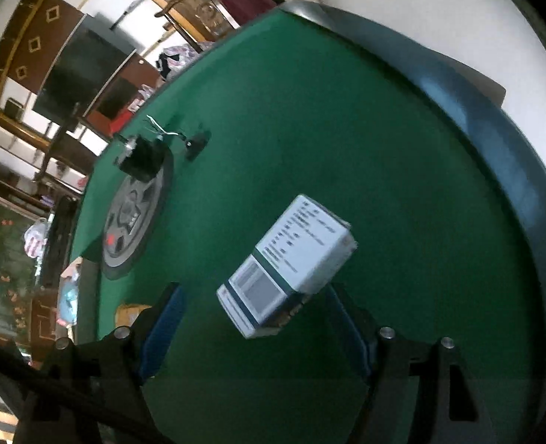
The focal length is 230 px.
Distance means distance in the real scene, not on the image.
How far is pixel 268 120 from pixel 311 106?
47mm

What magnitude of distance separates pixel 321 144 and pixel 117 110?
246.8 centimetres

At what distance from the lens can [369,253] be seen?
125 mm

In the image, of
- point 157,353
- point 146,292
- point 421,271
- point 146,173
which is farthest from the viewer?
point 146,173

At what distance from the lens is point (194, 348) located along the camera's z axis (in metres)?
0.16

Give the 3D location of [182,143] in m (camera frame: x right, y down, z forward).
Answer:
(-0.125, -0.110, 0.289)

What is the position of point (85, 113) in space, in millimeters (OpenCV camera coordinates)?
(-1838, -1115, 1521)

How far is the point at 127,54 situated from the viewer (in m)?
1.25

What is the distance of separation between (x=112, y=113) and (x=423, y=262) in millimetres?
2610

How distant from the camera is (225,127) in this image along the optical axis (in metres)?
0.25

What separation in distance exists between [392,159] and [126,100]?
2.43 metres

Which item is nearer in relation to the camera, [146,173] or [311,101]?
[311,101]

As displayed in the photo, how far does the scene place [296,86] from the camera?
0.708 feet

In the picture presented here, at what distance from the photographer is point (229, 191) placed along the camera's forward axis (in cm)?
20.2

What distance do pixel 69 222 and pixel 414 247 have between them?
6.800 feet

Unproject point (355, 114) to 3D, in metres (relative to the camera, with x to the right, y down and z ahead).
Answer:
(0.069, -0.088, 0.166)

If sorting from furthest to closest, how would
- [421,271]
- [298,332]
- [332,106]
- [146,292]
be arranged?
[146,292]
[332,106]
[298,332]
[421,271]

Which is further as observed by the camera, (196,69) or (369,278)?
(196,69)

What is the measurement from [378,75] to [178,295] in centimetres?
23.6

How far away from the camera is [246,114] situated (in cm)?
23.9

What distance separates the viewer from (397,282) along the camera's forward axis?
111 millimetres

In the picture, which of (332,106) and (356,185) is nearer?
(356,185)

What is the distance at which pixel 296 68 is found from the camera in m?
0.23
